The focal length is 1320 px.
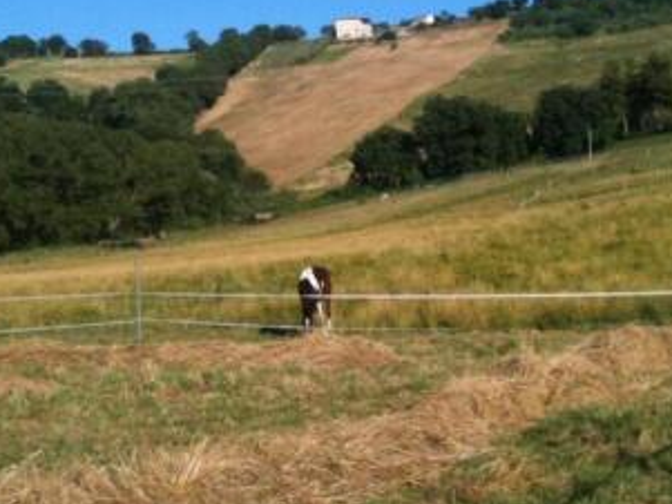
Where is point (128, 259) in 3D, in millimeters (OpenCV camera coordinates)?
(-7745, 281, 49736)

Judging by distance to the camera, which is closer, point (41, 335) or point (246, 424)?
point (246, 424)

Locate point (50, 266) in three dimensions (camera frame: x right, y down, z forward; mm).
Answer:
(-11348, 563, 53025)

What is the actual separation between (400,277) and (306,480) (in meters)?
16.4

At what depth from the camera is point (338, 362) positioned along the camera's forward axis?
1476cm

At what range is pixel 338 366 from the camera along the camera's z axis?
14.6 m

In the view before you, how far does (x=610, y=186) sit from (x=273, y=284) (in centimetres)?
2525

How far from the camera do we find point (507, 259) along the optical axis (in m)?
25.7

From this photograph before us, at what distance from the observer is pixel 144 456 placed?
8.73 metres

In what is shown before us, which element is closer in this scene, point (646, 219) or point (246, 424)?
point (246, 424)

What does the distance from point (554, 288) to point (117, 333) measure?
706 centimetres

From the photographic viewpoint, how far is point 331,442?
8639mm

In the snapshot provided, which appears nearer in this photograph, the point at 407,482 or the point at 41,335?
the point at 407,482

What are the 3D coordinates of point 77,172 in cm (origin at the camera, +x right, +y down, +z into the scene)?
(-1535, -471, 7880)

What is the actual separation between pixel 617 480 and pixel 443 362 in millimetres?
7103

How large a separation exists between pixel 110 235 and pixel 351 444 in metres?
71.2

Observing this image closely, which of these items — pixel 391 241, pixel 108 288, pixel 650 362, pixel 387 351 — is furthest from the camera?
pixel 391 241

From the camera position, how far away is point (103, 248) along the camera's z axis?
68.1 meters

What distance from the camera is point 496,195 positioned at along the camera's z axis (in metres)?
56.8

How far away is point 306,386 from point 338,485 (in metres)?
5.39

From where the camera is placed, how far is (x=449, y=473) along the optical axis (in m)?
7.88

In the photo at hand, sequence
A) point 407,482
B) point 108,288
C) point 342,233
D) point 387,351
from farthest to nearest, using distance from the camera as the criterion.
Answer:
point 342,233, point 108,288, point 387,351, point 407,482

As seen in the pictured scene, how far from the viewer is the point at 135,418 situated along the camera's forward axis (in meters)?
11.7
